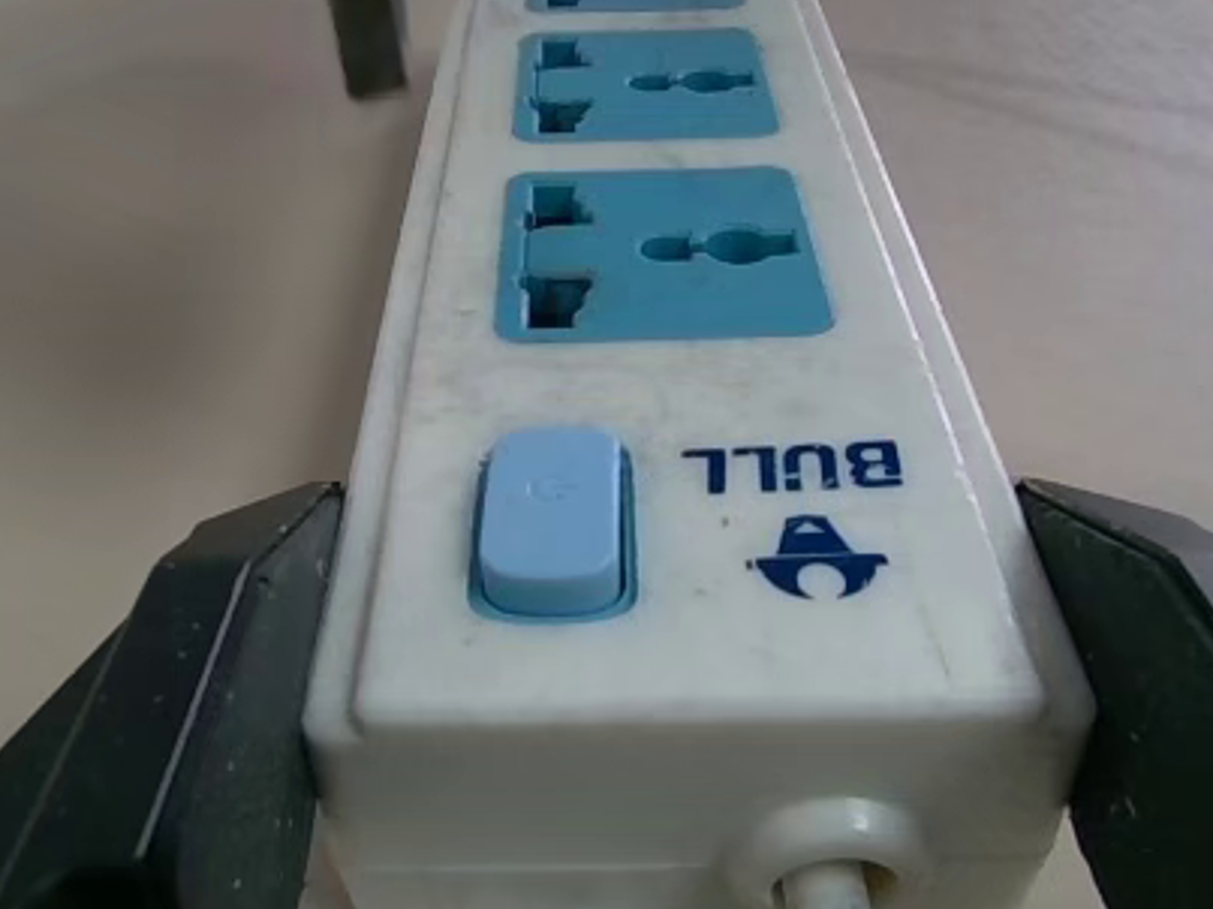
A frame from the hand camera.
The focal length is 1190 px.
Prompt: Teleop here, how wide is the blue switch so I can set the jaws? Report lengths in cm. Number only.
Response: 1.2

